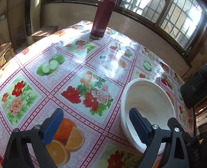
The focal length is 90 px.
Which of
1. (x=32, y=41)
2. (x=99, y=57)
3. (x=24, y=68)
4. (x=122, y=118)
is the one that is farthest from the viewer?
(x=32, y=41)

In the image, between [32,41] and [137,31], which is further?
[32,41]

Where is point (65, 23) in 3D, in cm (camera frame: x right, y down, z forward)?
(-59.6, -98.9, 106.5)

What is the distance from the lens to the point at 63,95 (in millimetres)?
154

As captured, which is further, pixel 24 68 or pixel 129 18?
pixel 129 18

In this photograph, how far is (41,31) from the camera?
29.84 inches

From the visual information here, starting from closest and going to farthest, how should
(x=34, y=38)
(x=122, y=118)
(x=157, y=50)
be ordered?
(x=122, y=118) < (x=34, y=38) < (x=157, y=50)

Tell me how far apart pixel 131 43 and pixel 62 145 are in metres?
0.47

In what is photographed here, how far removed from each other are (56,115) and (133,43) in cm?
46.7

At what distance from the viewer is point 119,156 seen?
0.377 feet

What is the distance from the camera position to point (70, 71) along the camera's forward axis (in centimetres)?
19.1

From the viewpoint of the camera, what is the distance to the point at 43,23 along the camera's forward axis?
42.96 inches

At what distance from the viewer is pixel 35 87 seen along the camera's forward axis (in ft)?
0.46

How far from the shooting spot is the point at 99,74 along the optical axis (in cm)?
21.3

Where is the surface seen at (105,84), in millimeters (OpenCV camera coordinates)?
(5, 0, 201)

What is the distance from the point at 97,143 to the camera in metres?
0.12

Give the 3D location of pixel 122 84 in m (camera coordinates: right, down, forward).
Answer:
(0.049, 0.000, 0.217)

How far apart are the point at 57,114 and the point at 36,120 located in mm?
73

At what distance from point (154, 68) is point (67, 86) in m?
0.35

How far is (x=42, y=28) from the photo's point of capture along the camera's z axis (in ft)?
2.64

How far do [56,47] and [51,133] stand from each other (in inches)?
9.67

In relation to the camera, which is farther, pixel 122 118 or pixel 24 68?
pixel 24 68

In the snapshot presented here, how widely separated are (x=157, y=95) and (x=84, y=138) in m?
0.17
